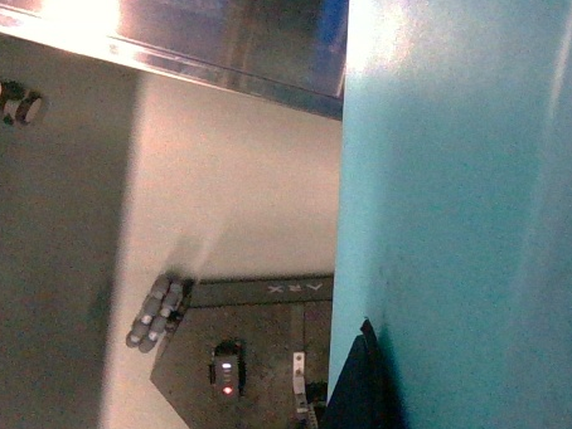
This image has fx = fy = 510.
**Question:** What margin of depth does the point at (236,386) have over the point at (379,301), in cm? Leave out the unit.
**Answer:** 74.5

**Question:** What is the depth value of the point at (282,365), in cm? Leave out the unit.
**Answer:** 86.0

**Question:** camera to the point at (418,282) longer than camera to the point at (200,282)?
**Answer:** No

**Question:** distance from camera to the point at (486,19), in cm? Leave out the unit.
**Answer:** 6.2

**Question:** distance from camera to the point at (469,316), in cm? Leave out the unit.
**Answer:** 6.3

**Question:** What's the length of the vector from the point at (418,282) to the point at (236,386), in cm? Leave out the unit.
**Answer:** 81.8

